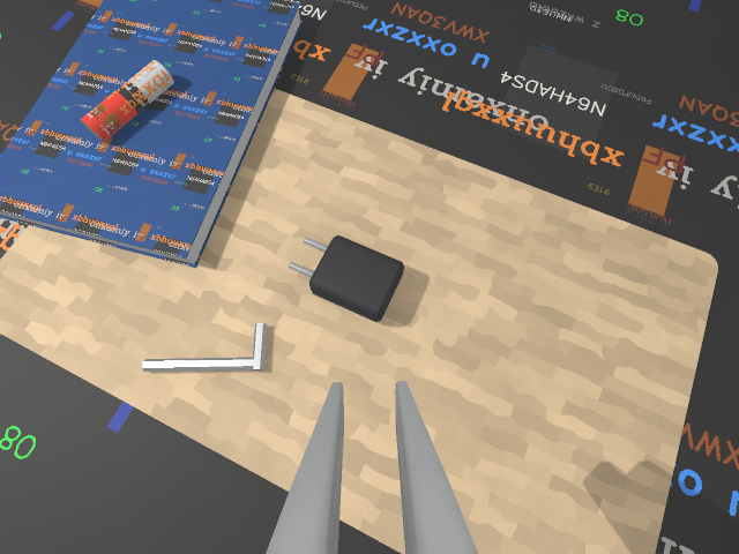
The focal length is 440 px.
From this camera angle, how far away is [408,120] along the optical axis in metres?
0.33

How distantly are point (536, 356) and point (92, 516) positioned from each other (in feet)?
0.87

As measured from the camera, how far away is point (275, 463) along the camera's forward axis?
9.67 inches

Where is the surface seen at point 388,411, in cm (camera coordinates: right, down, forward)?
(1.1, 7.8, 25.4)

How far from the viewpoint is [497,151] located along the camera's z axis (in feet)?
1.04

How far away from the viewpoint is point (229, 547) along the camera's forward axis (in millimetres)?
233

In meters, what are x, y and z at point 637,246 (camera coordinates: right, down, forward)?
(0.176, -0.020, 0.288)

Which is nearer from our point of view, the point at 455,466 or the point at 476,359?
the point at 455,466

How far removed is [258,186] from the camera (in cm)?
30.8

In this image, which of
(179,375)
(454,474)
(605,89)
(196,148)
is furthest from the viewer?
(605,89)

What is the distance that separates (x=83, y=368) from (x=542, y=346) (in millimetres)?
277

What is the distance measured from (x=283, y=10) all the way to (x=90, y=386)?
0.989ft

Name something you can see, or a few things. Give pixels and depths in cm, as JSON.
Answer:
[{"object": "hex key", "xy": [215, 362], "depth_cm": 25.9}, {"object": "plug", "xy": [353, 276], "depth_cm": 26.1}, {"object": "battery", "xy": [127, 100], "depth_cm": 29.5}, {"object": "book", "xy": [165, 143], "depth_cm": 30.1}]

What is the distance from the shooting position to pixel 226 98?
0.31 m

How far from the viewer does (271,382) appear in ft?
0.86

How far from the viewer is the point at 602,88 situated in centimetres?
33.4

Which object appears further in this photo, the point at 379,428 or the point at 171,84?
the point at 171,84

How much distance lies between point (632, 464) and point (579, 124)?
9.09 inches
